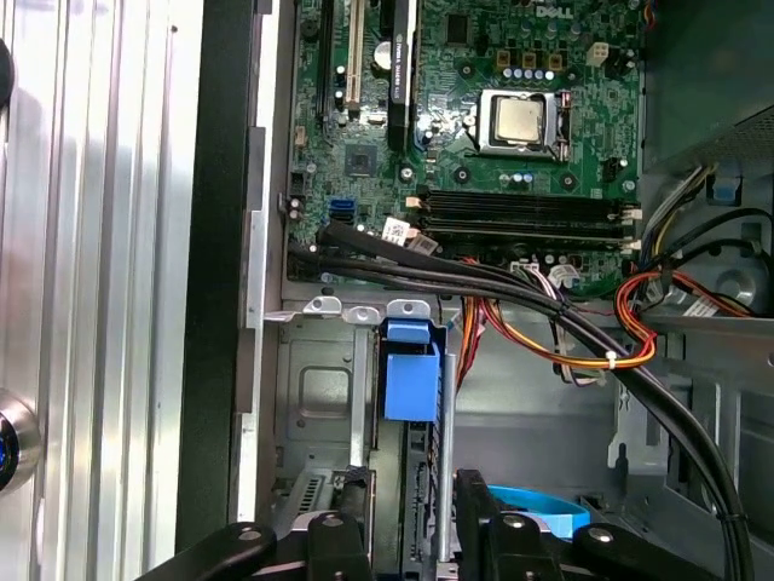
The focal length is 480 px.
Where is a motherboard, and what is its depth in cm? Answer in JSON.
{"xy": [466, 127], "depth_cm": 33.4}
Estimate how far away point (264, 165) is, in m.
0.18
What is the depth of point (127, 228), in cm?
34.8
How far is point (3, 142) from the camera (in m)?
0.35
